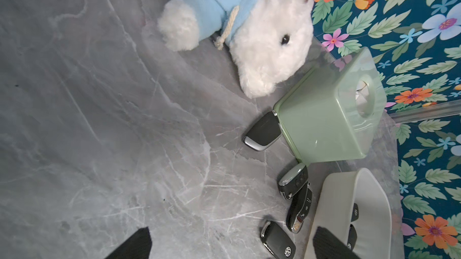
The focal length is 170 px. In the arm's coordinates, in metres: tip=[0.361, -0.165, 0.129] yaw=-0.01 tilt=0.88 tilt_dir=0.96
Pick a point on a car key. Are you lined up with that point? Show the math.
Car key: pixel (276, 241)
Where the gripper would land if lowered vertically: (178, 209)
Error right in the image ≈ 0.135 m
Error up in the image ≈ -0.050 m
Image right, in the arm's axes = (cos(yaw), sin(yaw)) = (cos(-0.01), sin(-0.01)) = (1.000, -0.010)
Image up, in the arm's axes = (-sin(yaw), cos(yaw)) = (0.010, 1.000)
Move = error right × image right + error up × image up = 0.135 × (1.000, -0.010) + (-0.050) × (0.010, 1.000) = (0.135, -0.051) m
New position = tip + move = (0.361, -0.165) + (0.135, -0.051) = (0.496, -0.216) m
Distance to move = √(0.135² + (-0.051)²) = 0.144 m
Lined up (within 0.02 m)? 0.144 ≥ 0.02, so no
